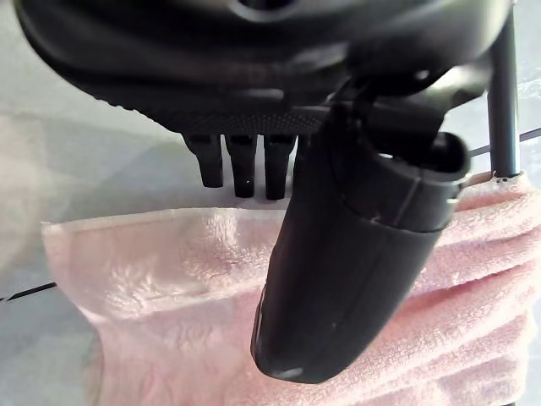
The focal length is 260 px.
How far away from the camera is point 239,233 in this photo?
0.499ft

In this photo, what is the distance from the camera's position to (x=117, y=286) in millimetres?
154

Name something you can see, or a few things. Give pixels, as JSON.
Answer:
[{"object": "towel", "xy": [153, 288]}]

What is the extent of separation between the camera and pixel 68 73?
4.5 centimetres

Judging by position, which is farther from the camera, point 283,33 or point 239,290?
point 239,290

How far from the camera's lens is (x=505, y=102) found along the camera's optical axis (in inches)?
4.91

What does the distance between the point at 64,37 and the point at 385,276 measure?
0.071 m

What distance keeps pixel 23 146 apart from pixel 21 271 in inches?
4.62

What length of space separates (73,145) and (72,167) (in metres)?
0.019

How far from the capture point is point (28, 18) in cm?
3.7

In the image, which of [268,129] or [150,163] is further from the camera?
[150,163]

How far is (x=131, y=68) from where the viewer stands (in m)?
0.043

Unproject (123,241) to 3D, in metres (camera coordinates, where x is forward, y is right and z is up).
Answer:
(0.148, -0.092, -0.016)

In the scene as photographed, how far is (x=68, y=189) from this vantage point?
0.214 metres

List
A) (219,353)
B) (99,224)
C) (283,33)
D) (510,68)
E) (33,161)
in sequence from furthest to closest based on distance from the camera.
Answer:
1. (33,161)
2. (219,353)
3. (99,224)
4. (510,68)
5. (283,33)

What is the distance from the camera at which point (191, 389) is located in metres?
0.176

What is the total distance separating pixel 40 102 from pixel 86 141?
4.2 cm

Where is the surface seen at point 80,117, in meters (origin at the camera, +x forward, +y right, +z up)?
(0.198, -0.157, 0.075)
